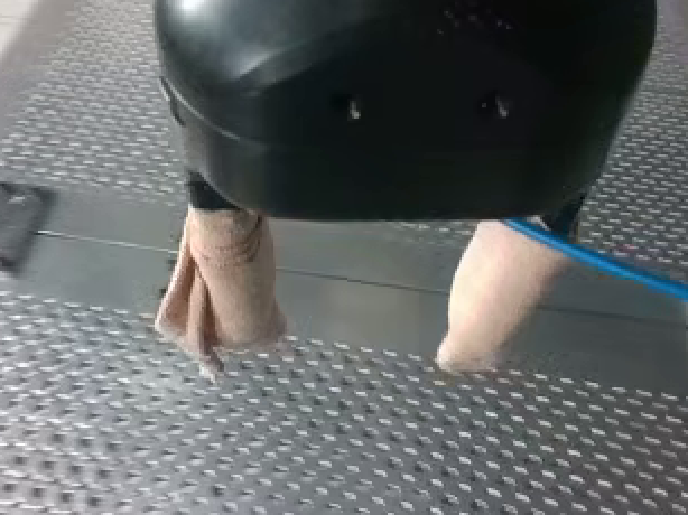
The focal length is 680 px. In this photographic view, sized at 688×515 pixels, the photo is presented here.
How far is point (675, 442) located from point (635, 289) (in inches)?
5.63

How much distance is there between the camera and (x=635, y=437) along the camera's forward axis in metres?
0.518

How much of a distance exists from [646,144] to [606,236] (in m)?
0.147

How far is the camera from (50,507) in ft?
1.490

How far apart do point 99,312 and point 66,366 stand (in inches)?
2.09

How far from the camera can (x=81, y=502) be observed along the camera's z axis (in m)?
0.457

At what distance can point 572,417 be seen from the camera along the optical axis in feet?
1.721

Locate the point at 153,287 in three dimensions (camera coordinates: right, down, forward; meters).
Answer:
(-0.162, 0.026, 0.575)

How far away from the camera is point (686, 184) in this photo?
0.693 meters

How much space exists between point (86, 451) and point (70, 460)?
0.012 meters

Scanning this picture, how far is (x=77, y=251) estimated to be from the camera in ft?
1.946

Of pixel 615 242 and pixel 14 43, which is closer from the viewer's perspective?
pixel 615 242

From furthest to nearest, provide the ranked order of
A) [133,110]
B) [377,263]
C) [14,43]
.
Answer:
[14,43] > [133,110] > [377,263]

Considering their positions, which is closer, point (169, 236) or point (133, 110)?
point (169, 236)

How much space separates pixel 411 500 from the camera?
18.64 inches

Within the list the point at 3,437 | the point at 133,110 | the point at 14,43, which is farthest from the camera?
the point at 14,43

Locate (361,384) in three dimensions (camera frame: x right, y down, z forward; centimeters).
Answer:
(1.4, 9.9, 53.0)

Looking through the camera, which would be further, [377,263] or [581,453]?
[377,263]

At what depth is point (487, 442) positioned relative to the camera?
0.509 meters

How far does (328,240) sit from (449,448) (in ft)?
0.710

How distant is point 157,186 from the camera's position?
2.126 feet

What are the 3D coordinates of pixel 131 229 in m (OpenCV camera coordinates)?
(-0.192, -0.025, 0.613)

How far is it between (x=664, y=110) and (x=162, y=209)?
21.54 inches
